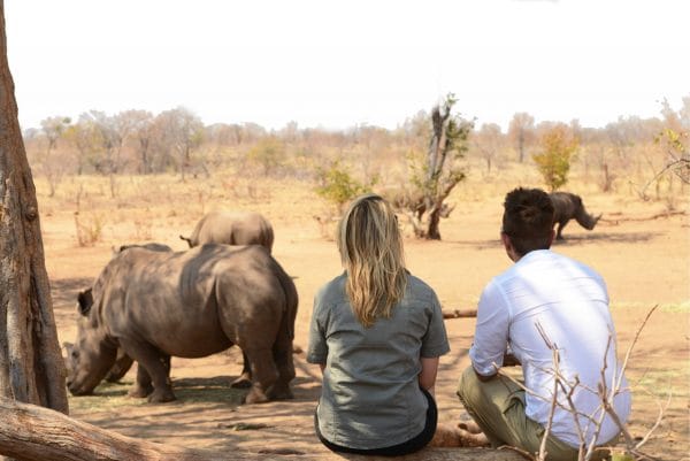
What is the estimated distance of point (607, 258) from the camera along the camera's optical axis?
1795cm

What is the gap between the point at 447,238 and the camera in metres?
23.2

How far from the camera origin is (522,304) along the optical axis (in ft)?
12.9

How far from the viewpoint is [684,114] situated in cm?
977

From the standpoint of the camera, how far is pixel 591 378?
376 cm

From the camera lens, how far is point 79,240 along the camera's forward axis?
20.9m

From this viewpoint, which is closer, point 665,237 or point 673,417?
point 673,417

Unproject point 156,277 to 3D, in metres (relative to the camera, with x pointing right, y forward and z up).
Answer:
(-1.72, 7.79, -0.43)

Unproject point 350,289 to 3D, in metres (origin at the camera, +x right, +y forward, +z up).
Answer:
(0.02, 4.00, -0.28)

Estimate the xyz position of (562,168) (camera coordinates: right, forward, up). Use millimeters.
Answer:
(7388, 28891, 2105)

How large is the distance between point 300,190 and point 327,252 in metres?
19.7

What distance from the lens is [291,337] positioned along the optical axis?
25.3 feet

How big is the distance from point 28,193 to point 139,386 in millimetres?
3732

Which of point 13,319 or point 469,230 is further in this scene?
point 469,230

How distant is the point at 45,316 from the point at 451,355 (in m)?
5.49

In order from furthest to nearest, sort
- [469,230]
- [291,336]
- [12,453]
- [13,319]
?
1. [469,230]
2. [291,336]
3. [13,319]
4. [12,453]

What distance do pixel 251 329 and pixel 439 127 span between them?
1607 centimetres

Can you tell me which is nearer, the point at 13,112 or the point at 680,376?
the point at 13,112

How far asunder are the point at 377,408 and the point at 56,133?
6396 cm

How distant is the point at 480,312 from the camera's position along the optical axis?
13.4 ft

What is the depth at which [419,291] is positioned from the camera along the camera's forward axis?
4.08 meters

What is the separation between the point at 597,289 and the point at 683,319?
790 cm

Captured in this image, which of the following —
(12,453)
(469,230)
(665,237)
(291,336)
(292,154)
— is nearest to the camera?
(12,453)
